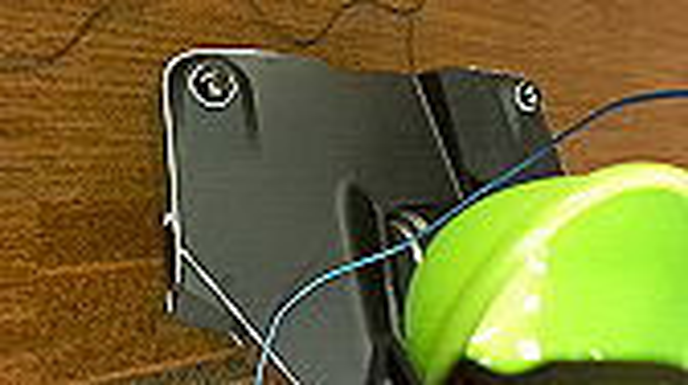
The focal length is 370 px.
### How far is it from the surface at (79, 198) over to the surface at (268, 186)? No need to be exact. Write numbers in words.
two hundred eighty-two millimetres

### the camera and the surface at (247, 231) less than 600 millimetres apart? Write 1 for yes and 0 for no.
1

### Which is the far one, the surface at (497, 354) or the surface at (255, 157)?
the surface at (255, 157)

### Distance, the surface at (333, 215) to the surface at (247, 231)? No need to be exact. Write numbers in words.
one hundred five millimetres

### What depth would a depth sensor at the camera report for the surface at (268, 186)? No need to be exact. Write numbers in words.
four hundred forty-five millimetres

